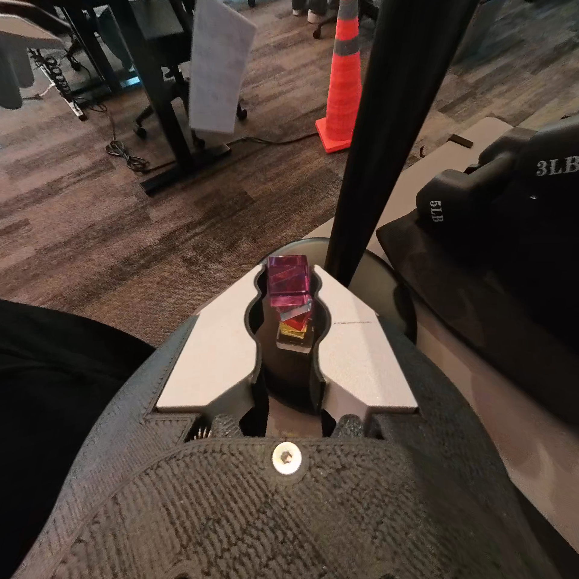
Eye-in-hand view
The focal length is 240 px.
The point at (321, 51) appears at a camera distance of 2.05 m.
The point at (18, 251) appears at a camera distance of 1.20 m.
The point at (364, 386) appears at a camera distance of 0.07 m.
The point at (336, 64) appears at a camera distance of 1.20 m.
